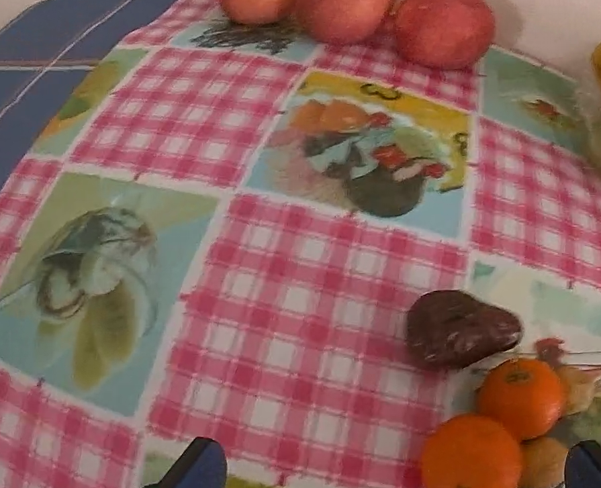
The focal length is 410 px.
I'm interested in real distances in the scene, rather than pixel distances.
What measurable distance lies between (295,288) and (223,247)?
42 millimetres

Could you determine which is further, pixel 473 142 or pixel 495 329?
pixel 473 142

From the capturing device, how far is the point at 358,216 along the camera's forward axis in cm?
21.0

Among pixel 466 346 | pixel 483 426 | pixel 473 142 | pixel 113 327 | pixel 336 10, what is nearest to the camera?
pixel 483 426

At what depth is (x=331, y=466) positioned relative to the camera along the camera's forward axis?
0.485ft

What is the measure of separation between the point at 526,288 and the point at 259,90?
20.4 cm

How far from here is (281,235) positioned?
20.4cm

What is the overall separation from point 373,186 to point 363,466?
141 millimetres

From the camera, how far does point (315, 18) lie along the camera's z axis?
0.939 ft

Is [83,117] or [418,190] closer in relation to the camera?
[418,190]

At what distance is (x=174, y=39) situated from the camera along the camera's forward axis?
30.6cm

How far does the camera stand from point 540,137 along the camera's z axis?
26.3 centimetres

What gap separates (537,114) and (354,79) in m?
0.147

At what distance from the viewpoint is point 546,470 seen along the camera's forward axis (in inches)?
4.94

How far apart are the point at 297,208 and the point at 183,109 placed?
0.365ft

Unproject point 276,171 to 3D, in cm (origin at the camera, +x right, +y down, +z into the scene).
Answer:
(-1.4, -4.0, 22.4)

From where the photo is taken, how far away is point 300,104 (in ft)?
0.835

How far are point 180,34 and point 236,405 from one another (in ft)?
0.977

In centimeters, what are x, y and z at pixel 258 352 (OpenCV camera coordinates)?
(-1.9, 4.6, 17.4)

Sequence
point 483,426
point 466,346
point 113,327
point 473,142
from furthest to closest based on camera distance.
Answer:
point 473,142 → point 113,327 → point 466,346 → point 483,426

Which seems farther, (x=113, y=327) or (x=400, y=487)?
(x=113, y=327)

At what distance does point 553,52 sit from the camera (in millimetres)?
320

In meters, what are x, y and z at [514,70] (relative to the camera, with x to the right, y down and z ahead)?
(0.179, -0.166, 0.312)
